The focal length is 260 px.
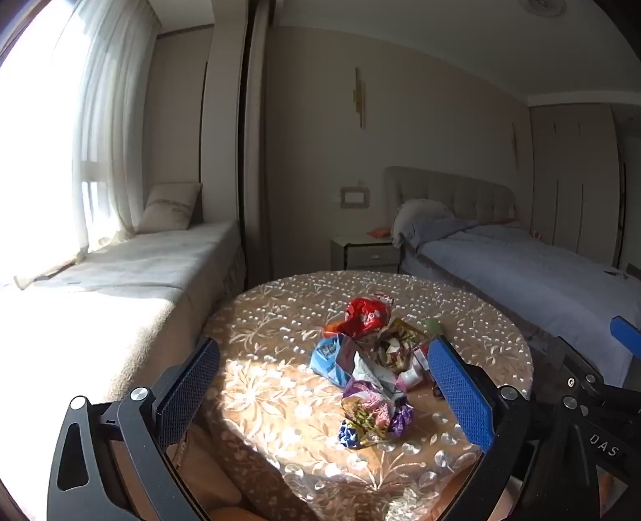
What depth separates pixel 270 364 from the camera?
415 millimetres

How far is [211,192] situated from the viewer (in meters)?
1.519

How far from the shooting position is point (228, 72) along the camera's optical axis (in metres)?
1.303

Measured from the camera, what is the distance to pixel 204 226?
1.376 m

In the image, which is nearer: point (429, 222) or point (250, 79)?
point (250, 79)

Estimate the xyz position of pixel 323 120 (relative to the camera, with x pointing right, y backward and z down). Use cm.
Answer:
(2.5, -192.0, -117.5)

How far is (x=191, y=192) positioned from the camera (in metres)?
1.442

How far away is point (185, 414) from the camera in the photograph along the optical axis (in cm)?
7.0

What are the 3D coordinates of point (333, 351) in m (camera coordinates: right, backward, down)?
(0.020, -0.364, 0.135)

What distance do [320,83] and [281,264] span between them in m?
1.640

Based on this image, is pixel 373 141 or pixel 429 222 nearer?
pixel 429 222

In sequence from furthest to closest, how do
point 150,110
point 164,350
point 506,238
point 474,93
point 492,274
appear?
point 474,93 → point 506,238 → point 150,110 → point 492,274 → point 164,350

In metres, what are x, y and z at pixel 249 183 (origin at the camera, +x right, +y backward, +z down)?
(-0.441, -1.504, -0.483)

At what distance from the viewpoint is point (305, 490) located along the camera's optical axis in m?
0.218

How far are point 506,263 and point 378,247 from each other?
95.2 cm

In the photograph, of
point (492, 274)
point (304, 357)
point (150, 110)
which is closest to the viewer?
point (304, 357)

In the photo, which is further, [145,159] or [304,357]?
[145,159]

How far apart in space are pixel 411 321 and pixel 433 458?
36.5 cm

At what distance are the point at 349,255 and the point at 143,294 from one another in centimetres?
154.3

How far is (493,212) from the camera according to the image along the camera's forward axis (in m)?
2.383

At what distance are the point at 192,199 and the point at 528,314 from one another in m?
1.938

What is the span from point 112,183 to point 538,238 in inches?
176.26

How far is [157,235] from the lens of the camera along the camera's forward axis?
1137mm
